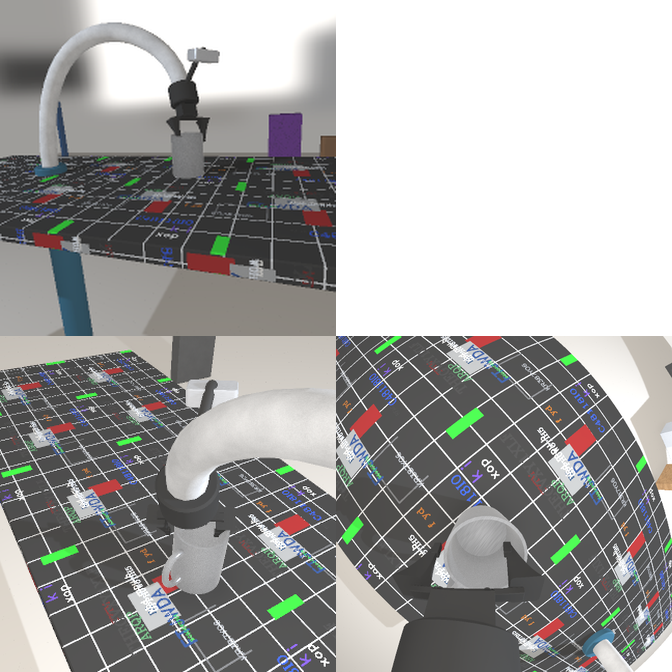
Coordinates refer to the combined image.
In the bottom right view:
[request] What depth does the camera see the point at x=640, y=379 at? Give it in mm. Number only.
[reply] 1242
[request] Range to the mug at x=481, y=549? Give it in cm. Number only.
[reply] 25.8
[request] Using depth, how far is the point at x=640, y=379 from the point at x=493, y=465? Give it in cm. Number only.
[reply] 220.4
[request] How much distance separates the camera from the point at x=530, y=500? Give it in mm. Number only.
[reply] 268
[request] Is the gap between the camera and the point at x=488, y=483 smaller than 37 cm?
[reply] yes
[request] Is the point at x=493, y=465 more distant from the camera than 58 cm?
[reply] no
